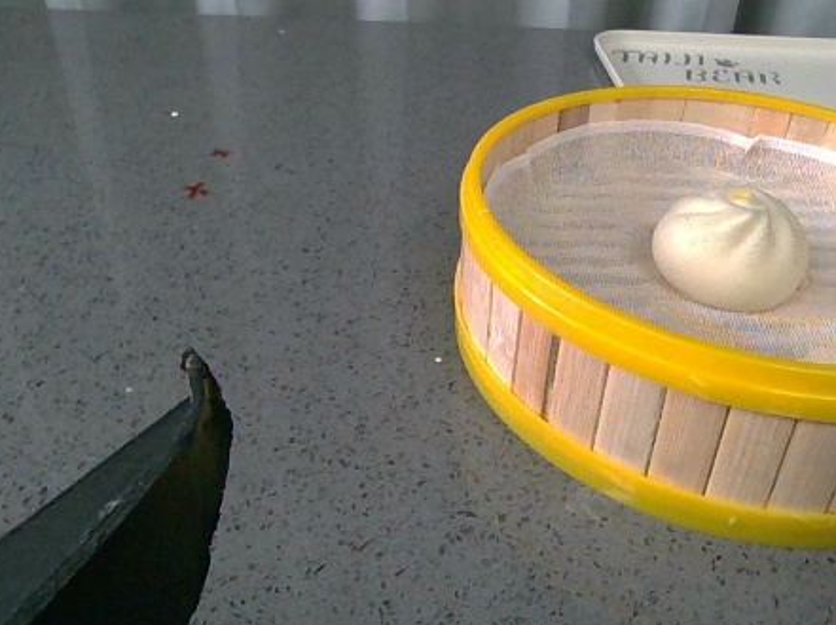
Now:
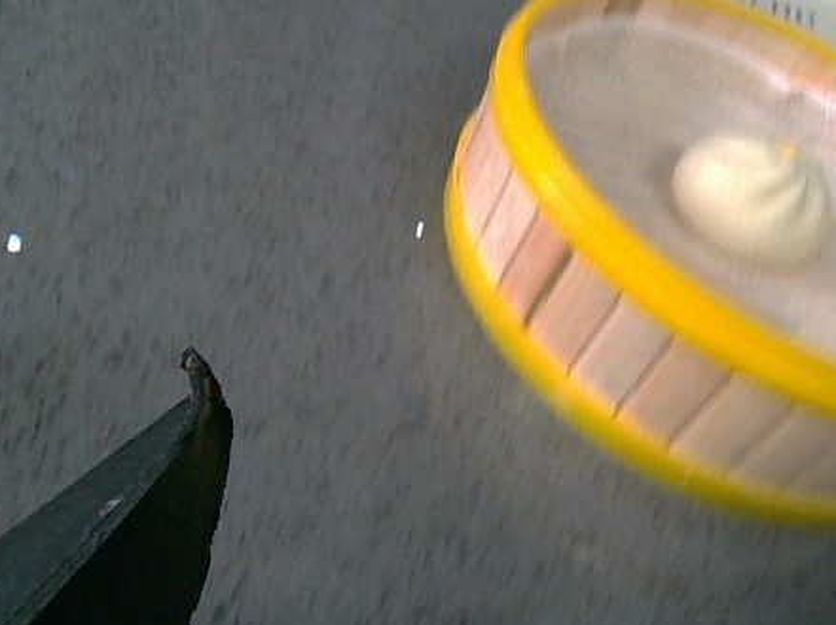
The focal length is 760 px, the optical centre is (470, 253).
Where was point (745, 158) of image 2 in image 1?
[707, 214]
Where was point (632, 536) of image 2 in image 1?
[693, 591]
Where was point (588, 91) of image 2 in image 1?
[562, 200]
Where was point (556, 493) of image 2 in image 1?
[609, 567]
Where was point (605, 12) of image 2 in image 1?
[558, 129]
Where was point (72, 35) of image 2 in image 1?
[114, 277]
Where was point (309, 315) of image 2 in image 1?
[350, 459]
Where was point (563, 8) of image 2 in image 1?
[516, 136]
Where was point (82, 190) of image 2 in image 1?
[138, 402]
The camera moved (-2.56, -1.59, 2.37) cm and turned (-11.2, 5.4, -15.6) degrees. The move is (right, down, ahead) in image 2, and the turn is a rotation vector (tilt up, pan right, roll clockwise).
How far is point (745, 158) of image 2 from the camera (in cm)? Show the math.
In image 1: (707, 214)
Lens distortion: small
Corrected for the turn = (707, 214) rotated by (11.2, -5.4, 15.6) degrees = (657, 123)
Disparity in x = 657 − 745 = -88 px
Pixels from centre = 657 − 470 = 187 px
Depth = (focal length × move right − pixels from centre × move ahead) / disparity = (760 × (-2.56) − 187 × 2.37) / (-88) = (-1945.6 − 443.19) / (-88) = -2388.79 / (-88) = 27.1 cm
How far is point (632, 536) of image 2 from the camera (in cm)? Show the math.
In image 1: (693, 591)
Lens distortion: small
Corrected for the turn = (693, 591) rotated by (11.2, -5.4, 15.6) degrees = (535, 456)
Disparity in x = 535 − 632 = -97 px
Pixels from centre = 535 − 470 = 65 px
Depth = (focal length × move right − pixels from centre × move ahead) / disparity = (760 × (-2.56) − 65 × 2.37) / (-97) = (-1945.6 − 154.05) / (-97) = -2099.65 / (-97) = 21.6 cm
